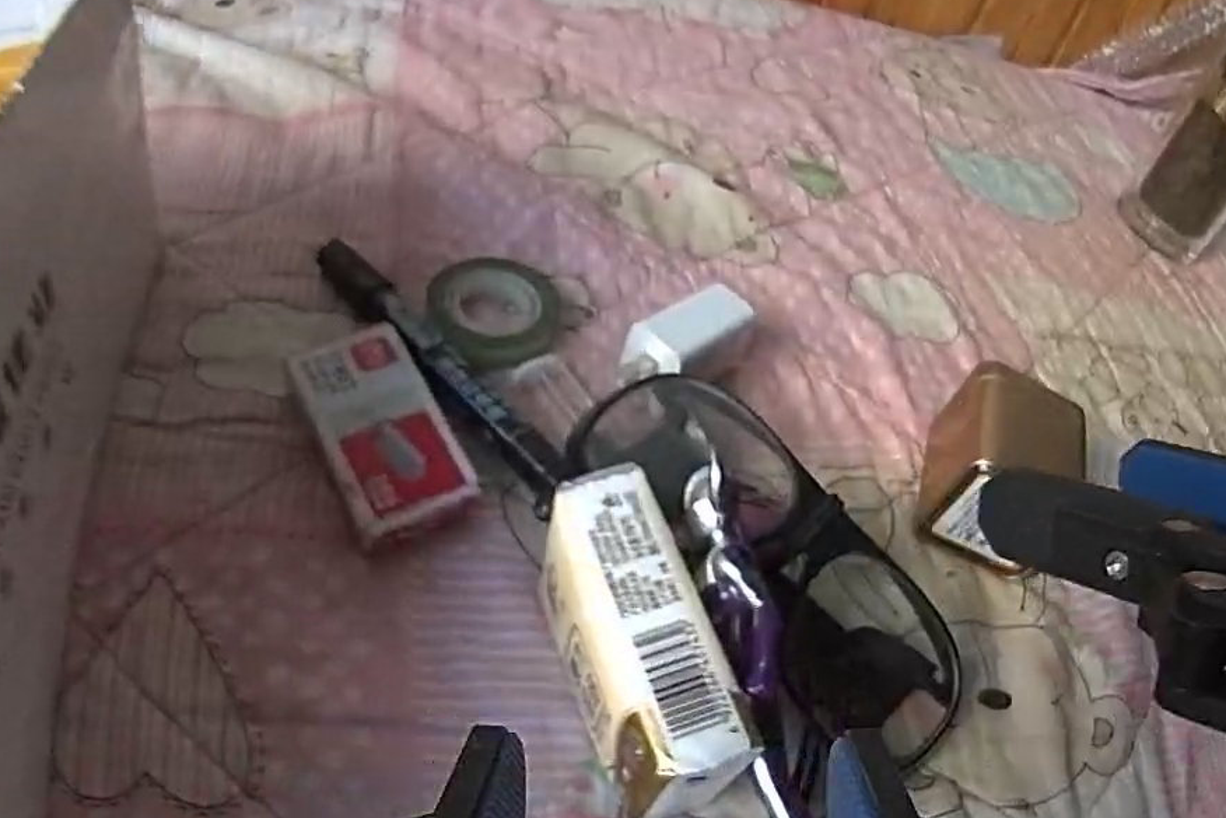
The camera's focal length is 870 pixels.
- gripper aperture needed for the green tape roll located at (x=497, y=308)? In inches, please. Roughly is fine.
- Around 2 in
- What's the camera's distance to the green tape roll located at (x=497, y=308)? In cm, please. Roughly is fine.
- Around 29 cm
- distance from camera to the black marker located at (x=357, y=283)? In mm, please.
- Around 275 mm
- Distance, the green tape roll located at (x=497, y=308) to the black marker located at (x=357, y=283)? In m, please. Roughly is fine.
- Around 0.05 m
